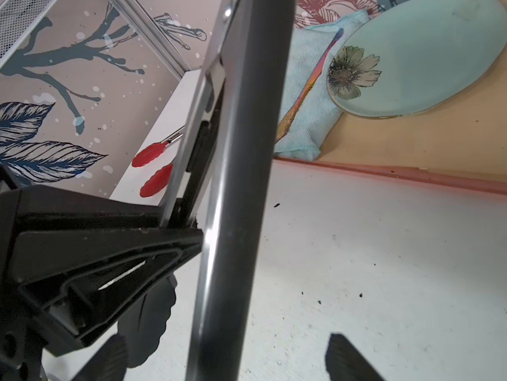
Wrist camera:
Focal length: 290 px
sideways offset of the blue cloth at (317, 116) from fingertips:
Right by 5in.
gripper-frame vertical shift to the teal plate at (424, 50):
Up by 3in.
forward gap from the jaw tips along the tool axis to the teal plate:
13in.
